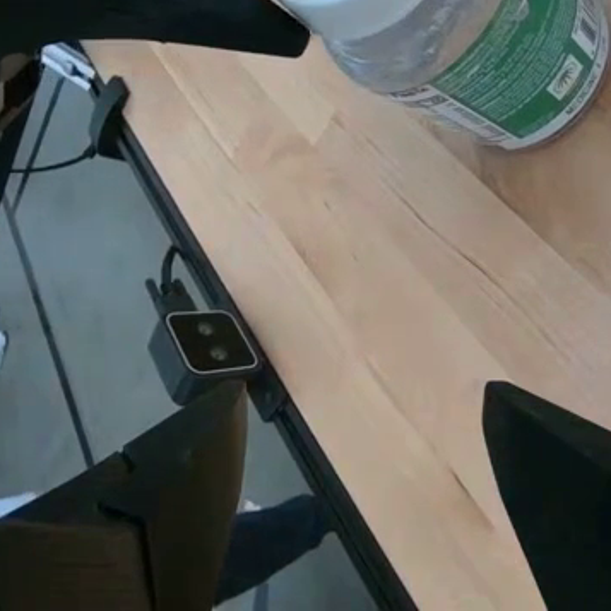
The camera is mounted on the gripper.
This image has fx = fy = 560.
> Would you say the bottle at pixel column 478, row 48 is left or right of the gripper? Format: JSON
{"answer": "right"}
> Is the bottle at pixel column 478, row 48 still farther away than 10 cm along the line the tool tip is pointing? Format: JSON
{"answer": false}
